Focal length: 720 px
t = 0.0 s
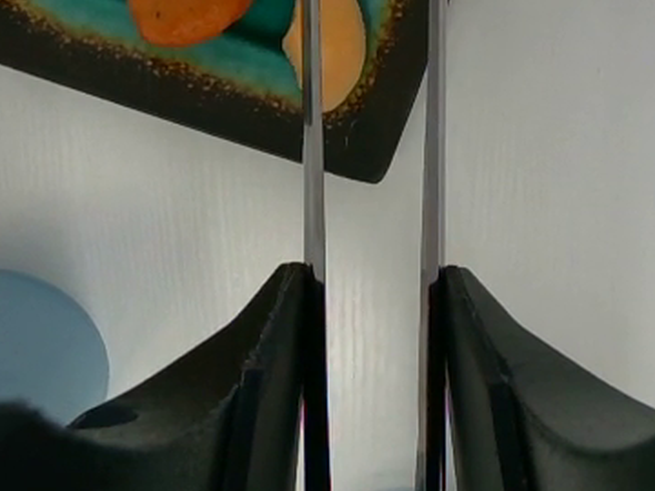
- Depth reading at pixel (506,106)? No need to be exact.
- Approximately 340mm.
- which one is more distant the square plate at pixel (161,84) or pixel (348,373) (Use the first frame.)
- Pixel (348,373).
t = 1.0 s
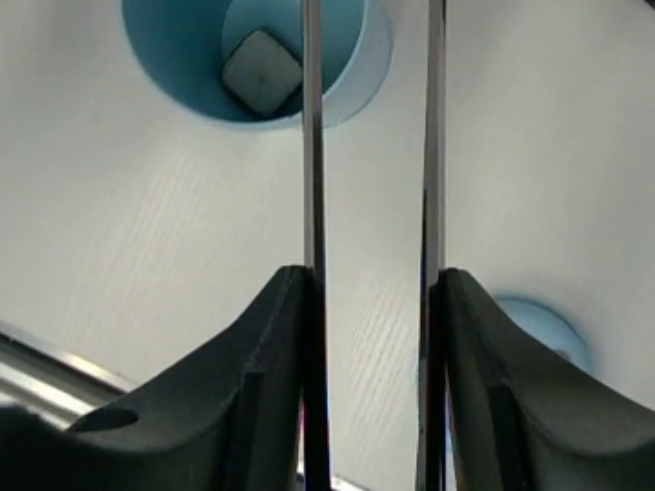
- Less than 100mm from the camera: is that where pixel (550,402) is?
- Yes.
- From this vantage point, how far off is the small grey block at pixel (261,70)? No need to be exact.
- Approximately 412mm.
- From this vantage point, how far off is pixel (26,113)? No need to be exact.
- Approximately 464mm.
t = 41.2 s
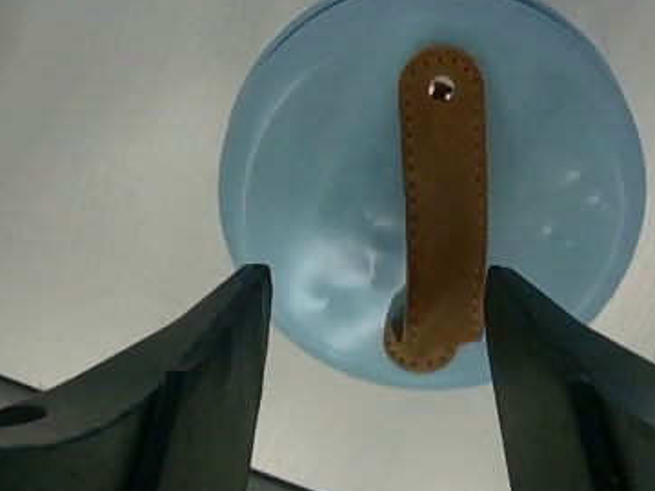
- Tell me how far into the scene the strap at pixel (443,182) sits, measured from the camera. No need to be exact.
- Approximately 150mm.
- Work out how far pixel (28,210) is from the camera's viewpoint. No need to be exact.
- Approximately 365mm.
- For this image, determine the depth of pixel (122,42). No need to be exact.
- Approximately 322mm.
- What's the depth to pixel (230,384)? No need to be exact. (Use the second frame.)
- Approximately 89mm.
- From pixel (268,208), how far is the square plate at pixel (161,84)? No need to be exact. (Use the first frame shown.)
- Approximately 78mm.
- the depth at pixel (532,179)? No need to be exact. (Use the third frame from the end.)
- Approximately 351mm.
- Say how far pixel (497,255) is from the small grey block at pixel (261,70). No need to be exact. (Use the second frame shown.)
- Approximately 182mm.
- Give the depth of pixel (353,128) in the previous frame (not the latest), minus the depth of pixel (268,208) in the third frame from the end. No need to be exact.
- 86mm.
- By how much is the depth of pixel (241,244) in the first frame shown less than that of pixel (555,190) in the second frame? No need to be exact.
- 70mm.
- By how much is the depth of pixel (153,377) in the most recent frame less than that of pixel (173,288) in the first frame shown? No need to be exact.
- 270mm.
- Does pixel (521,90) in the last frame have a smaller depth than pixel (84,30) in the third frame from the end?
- Yes.
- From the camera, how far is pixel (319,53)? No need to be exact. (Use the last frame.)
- Approximately 158mm.
